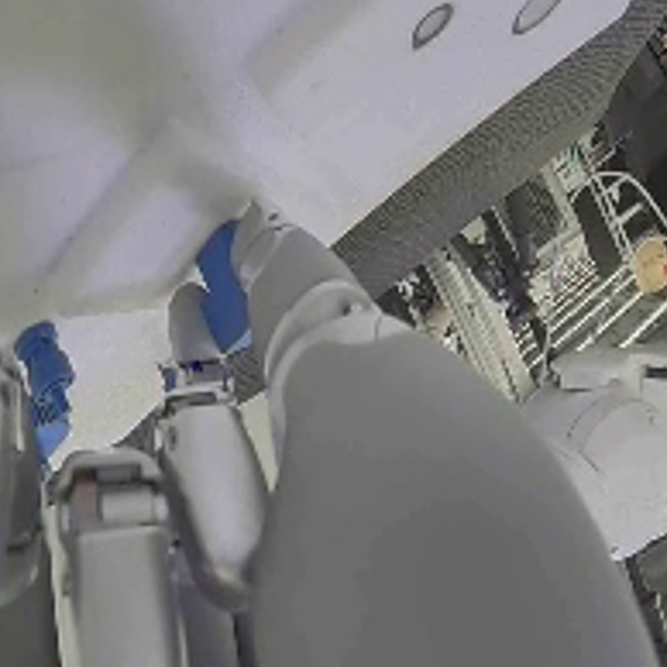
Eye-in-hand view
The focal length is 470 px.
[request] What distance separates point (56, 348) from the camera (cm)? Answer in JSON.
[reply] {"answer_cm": 12.1}
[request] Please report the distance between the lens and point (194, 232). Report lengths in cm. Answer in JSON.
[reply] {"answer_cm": 13.1}
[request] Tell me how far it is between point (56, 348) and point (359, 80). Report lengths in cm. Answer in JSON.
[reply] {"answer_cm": 10.4}
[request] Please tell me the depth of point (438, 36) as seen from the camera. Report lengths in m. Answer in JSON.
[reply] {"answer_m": 0.120}
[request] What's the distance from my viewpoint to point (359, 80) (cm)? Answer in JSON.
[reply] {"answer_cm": 11.8}
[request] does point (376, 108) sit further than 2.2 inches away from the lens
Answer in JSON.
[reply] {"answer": true}
